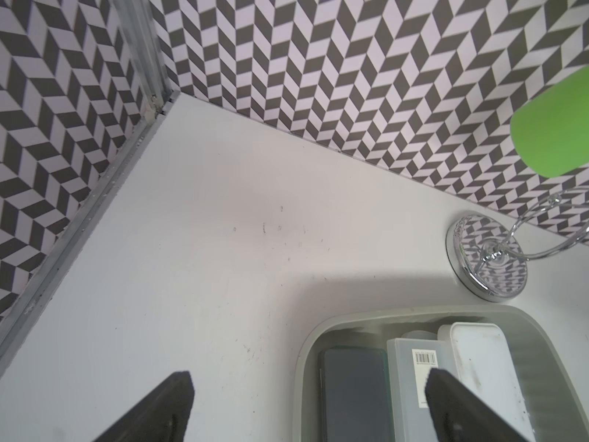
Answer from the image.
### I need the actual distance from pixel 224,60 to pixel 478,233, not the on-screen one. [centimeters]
50.7 centimeters

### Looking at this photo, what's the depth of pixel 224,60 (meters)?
0.382 meters

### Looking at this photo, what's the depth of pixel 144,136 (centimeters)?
38.8 centimeters

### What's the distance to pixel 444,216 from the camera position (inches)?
19.0 inches

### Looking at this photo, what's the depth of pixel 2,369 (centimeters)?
23.5 centimeters

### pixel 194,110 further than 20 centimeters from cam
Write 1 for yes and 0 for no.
1

